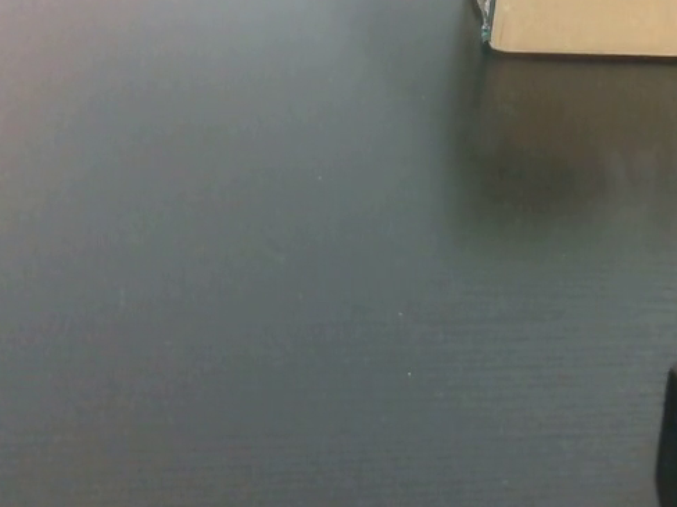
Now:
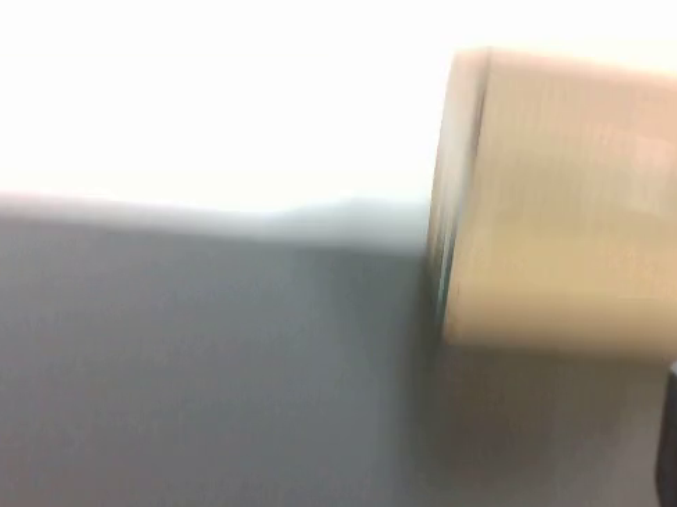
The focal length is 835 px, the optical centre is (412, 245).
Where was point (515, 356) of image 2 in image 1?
[566, 74]
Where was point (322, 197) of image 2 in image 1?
out of view
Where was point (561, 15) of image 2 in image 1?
out of view
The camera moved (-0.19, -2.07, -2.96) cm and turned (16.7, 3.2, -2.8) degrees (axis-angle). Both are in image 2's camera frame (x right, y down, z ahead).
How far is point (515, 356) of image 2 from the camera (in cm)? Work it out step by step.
Match in image 1: (566, 74)
Lens distortion: small
Corrected for the turn = (566, 74) rotated by (-16.7, -3.2, 2.8) degrees = (518, 327)
Parallax in y = 327 - 356 = -29 px
Pixels from centre = 327 - 245 = 82 px
Depth = (focal length × move down - pixels from centre × move ahead) / parallax = (835 × (-2.07) - 82 × (-2.96)) / (-29) = (-1728.45 - (-242.72)) / (-29) = -1485.73 / (-29) = 51.2 cm
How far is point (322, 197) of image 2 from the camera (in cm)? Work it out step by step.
Match in image 1: out of view, so can't triangulate
Depth ≈ 64.2 cm
